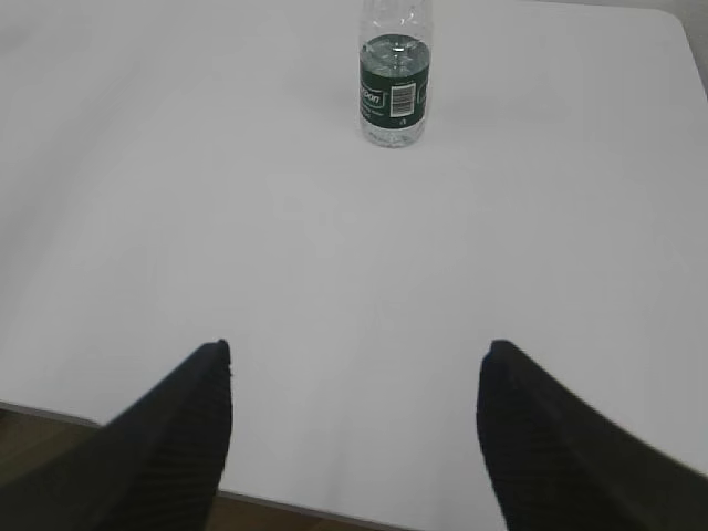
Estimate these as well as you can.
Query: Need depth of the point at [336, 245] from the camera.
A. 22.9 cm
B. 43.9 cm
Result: B
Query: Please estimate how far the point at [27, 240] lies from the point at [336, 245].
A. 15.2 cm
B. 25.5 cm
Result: B
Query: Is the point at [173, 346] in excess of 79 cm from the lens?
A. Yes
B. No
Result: B
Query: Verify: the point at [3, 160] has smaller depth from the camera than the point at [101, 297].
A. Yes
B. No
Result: B
